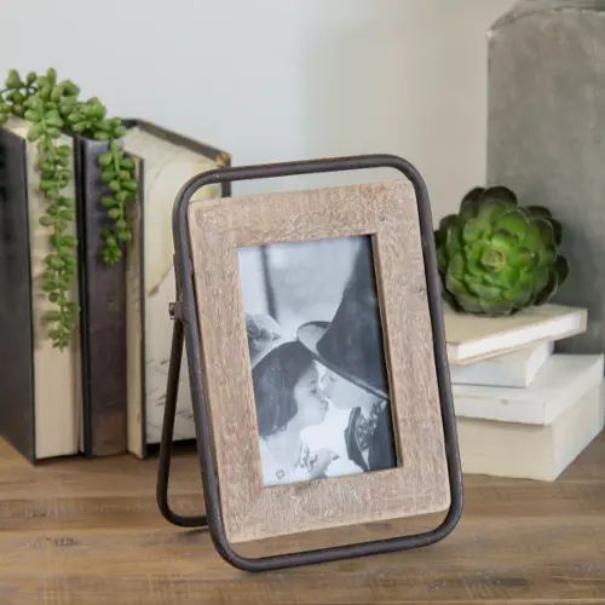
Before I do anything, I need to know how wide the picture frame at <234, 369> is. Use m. 0.16 meters.
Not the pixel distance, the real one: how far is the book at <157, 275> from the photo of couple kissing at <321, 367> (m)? 0.21 meters.
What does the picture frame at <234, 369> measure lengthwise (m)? 0.24 meters.
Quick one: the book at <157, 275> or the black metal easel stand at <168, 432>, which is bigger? The book.
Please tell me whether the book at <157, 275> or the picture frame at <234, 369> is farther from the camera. The book.
